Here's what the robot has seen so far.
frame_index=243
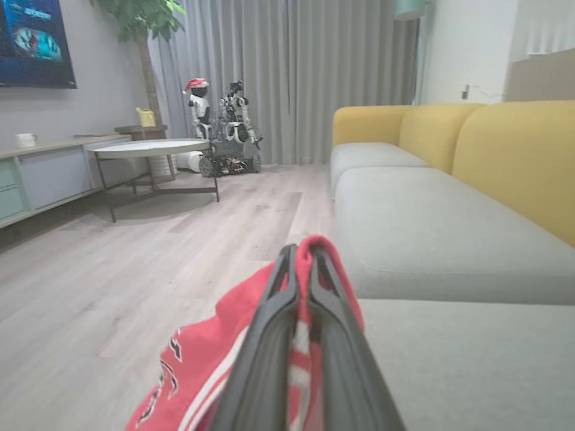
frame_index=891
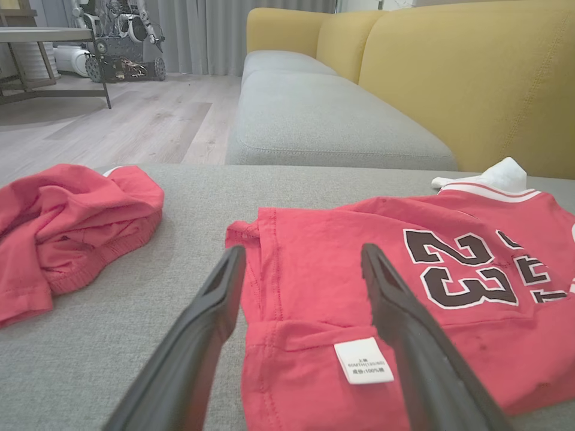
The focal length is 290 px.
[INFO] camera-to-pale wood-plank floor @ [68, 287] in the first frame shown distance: 124 cm
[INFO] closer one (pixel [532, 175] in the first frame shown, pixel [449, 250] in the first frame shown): pixel [449, 250] in the first frame shown
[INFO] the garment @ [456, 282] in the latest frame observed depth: 24 cm
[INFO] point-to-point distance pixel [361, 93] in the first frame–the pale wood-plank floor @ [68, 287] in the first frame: 341 cm
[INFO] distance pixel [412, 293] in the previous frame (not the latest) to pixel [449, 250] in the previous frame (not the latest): 14 cm
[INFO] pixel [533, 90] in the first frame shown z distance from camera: 133 cm
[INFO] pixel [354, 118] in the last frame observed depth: 77 cm
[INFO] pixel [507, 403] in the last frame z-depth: 15 cm
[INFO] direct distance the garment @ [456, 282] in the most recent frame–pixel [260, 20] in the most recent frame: 294 cm
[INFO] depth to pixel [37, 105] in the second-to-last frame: 209 cm
